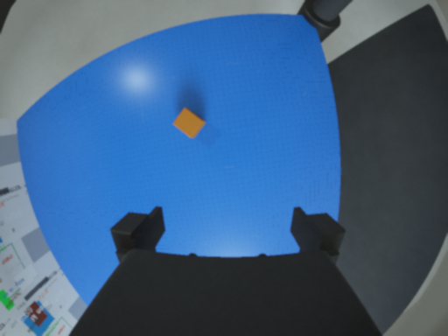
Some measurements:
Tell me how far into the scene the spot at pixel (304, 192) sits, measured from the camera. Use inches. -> Its depth is about 12.2 in.
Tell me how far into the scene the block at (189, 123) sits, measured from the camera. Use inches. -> Its depth is about 10.3 in.
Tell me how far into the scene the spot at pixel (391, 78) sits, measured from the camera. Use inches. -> Its depth is about 10.3 in.
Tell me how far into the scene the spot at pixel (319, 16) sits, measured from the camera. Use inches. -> Its depth is about 8.5 in.
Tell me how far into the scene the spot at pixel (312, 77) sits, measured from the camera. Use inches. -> Its depth is about 10.5 in.
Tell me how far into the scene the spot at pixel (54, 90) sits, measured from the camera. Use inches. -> Its depth is about 11.0 in.
